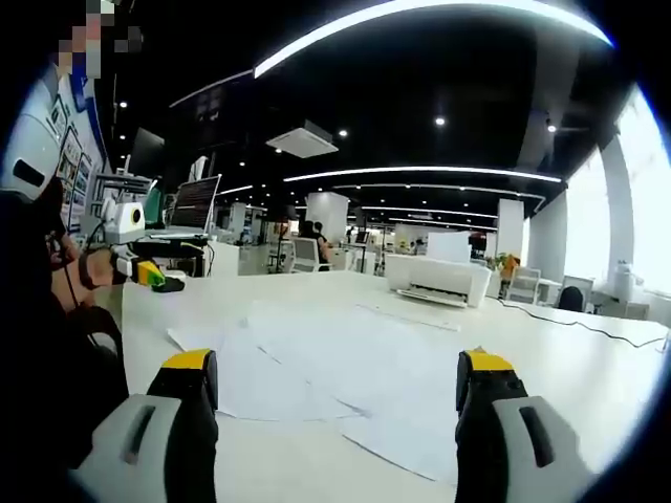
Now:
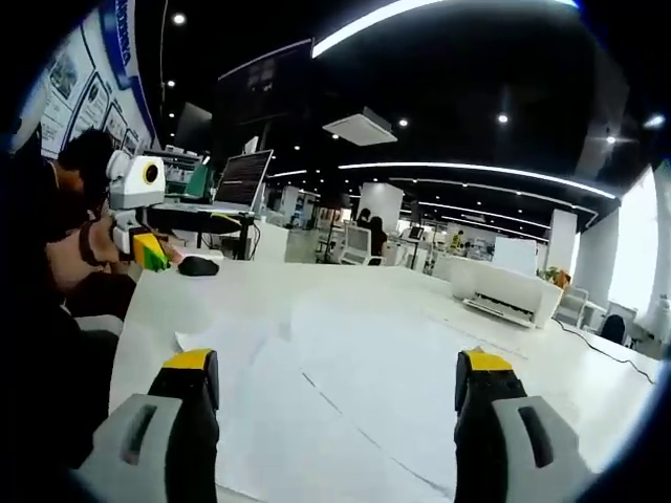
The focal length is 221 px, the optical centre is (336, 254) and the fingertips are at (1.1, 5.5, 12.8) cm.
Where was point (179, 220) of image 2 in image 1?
[154, 249]
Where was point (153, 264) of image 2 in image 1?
[155, 282]
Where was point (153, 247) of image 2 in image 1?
[154, 271]
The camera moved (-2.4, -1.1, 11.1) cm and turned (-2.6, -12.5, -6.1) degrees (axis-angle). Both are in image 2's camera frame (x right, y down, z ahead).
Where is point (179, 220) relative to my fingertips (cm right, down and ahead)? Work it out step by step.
Match in image 1: (154, 249)
Lens distortion: too large to triangulate
Estimated depth ≈ 24.0 cm
Right of the camera ≈ -21.0 cm
Down from the camera ≈ -4.6 cm
From the fingertips = (right, down, depth) - fingertips = (-21.0, -4.6, 24.0) - (1.1, 5.5, 12.8) = (-22.1, -10.1, 11.2) cm
If I closed now, would that point be between the fingertips? no
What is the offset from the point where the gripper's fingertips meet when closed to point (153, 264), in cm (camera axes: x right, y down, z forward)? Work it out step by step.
Match in image 1: (155, 282)
Lens distortion: too large to triangulate
Estimated depth ≈ 13.9 cm
Right of the camera ≈ -15.4 cm
Down from the camera ≈ 0.9 cm
From the fingertips = (right, down, depth) - fingertips = (-15.4, 0.9, 13.9) - (1.1, 5.5, 12.8) = (-16.5, -4.6, 1.1) cm
If I closed now, would that point be between the fingertips? no
